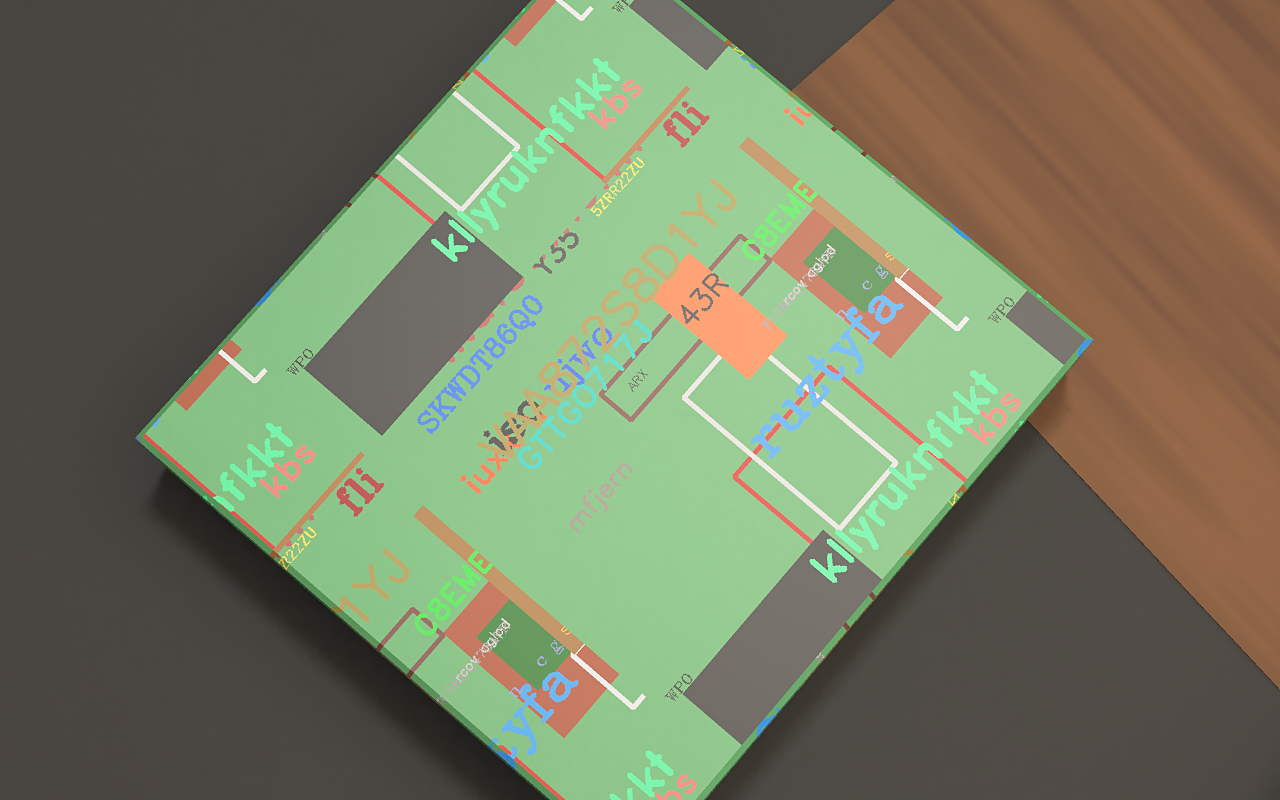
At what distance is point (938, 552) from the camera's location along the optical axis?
38.6cm

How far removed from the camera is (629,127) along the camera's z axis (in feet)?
1.219

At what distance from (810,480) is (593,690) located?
0.039 metres

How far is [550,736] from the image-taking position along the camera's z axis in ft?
1.171

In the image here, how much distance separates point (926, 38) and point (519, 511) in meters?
0.095

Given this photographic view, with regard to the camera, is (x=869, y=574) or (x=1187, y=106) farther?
(x=1187, y=106)

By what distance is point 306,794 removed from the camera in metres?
0.380

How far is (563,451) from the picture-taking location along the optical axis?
364mm

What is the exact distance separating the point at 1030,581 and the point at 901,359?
4.1 cm

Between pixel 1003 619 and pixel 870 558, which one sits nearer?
pixel 870 558

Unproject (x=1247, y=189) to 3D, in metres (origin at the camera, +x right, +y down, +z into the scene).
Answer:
(0.086, -0.030, 0.395)

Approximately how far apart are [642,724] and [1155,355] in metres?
0.093

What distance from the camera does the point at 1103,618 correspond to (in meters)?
0.384

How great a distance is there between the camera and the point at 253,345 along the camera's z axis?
36.6 cm

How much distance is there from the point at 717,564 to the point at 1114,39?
0.330 feet

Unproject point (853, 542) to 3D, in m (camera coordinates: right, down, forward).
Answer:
(0.028, 0.018, 0.361)

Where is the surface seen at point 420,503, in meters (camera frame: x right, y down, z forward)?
(-0.028, 0.013, 0.362)

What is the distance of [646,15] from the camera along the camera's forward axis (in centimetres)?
37.4

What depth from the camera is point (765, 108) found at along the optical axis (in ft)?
1.220

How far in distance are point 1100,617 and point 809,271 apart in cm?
6.4
